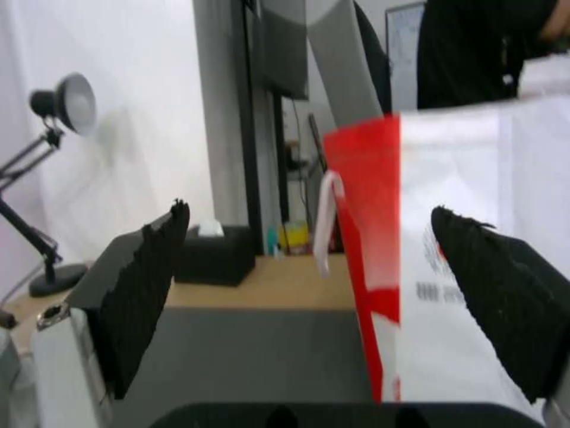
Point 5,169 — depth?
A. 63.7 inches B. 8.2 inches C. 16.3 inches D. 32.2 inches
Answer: D
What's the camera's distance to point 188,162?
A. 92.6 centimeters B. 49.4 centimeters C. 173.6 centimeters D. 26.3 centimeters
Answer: A
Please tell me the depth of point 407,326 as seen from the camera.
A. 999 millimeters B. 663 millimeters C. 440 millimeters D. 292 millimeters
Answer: D
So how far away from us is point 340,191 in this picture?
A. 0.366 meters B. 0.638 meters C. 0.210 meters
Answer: A
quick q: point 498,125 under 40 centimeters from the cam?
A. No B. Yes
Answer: B
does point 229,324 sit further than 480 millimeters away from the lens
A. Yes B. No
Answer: A
